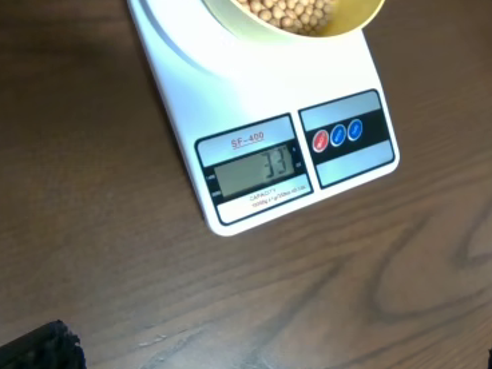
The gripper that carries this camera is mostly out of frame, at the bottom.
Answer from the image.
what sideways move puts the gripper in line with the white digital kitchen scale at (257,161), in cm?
Left 2.0 centimeters.
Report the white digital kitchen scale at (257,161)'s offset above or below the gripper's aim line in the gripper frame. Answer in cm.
Down 2.7 centimeters.
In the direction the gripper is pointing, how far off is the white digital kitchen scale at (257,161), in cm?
18.9 centimeters.
